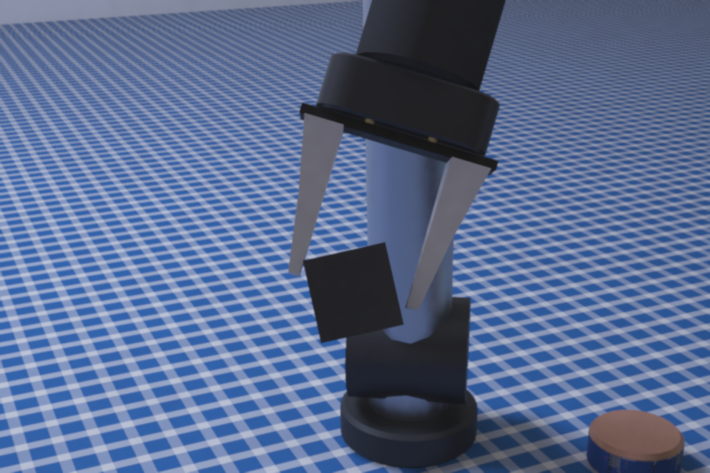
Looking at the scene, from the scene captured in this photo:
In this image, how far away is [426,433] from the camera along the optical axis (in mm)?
951

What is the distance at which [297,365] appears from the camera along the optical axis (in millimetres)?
1150

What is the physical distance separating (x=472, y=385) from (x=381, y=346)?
0.671 ft

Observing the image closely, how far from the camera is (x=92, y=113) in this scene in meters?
2.23

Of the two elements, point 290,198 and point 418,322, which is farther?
point 290,198

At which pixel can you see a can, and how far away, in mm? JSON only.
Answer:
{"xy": [634, 443], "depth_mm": 934}

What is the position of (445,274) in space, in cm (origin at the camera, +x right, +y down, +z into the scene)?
(7.9, 3.3, 91.8)

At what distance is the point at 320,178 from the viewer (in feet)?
1.79

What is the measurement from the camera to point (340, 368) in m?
1.14

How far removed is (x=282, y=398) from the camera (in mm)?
1081

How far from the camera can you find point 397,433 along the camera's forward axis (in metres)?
0.95

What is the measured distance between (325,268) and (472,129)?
4.09 inches

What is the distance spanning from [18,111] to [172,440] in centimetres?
143.2

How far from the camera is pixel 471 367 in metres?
1.15

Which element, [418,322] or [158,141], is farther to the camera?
[158,141]

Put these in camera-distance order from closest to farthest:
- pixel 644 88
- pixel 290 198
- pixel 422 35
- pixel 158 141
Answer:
pixel 422 35
pixel 290 198
pixel 158 141
pixel 644 88

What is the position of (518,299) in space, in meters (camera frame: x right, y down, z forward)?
(0.205, 0.079, 1.315)

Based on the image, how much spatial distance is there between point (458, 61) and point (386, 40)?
3.9cm
